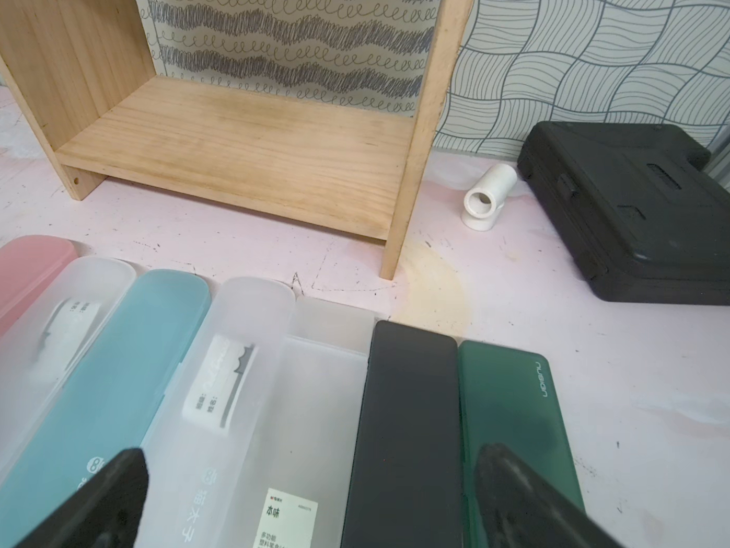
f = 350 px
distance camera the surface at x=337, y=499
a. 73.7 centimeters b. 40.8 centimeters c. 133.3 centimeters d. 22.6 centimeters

d. 22.6 centimeters

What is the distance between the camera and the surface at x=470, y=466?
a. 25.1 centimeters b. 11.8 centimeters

a. 25.1 centimeters

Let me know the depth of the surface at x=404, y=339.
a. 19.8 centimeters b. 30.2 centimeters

b. 30.2 centimeters

